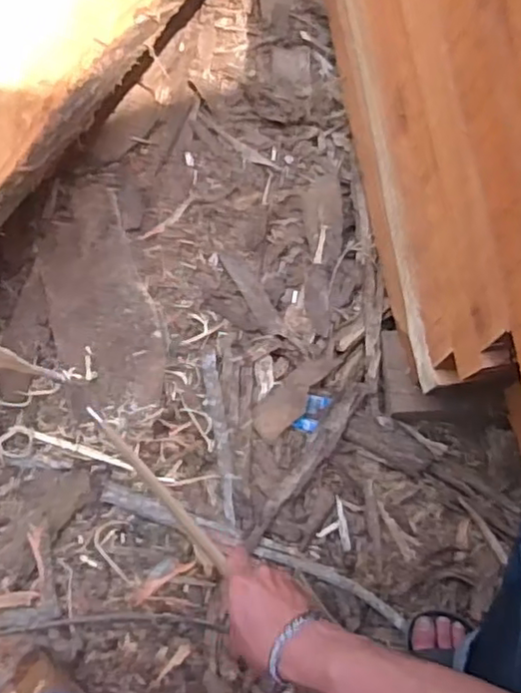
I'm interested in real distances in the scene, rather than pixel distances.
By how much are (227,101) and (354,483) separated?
65.5cm

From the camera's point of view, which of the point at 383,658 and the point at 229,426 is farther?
the point at 229,426

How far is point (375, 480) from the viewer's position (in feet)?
2.93

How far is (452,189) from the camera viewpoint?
655 mm

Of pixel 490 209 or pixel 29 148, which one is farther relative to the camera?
pixel 29 148

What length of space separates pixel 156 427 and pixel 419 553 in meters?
0.41

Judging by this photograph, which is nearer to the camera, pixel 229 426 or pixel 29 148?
pixel 29 148

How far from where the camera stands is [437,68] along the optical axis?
26.65 inches

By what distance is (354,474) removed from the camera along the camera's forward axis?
90.2 centimetres

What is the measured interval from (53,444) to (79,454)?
0.134ft

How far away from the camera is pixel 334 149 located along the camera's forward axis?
104.7 centimetres

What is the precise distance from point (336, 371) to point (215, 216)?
0.32m

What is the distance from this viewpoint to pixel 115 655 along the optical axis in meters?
0.85

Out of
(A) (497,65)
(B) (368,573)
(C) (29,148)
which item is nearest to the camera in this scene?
(A) (497,65)

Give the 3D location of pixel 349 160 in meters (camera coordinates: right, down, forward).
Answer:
(0.154, -0.307, 1.036)

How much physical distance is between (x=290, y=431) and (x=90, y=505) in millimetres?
286

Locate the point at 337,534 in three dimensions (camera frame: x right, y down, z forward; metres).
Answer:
(0.114, 0.262, 0.886)

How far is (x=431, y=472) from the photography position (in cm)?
91.2

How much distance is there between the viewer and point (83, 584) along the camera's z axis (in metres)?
0.87

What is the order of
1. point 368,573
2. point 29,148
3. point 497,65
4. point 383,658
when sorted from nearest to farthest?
1. point 383,658
2. point 497,65
3. point 29,148
4. point 368,573

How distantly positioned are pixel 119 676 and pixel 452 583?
45.4cm

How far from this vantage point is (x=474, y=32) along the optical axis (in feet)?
1.93

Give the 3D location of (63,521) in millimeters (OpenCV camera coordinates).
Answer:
(-251, 231, 879)
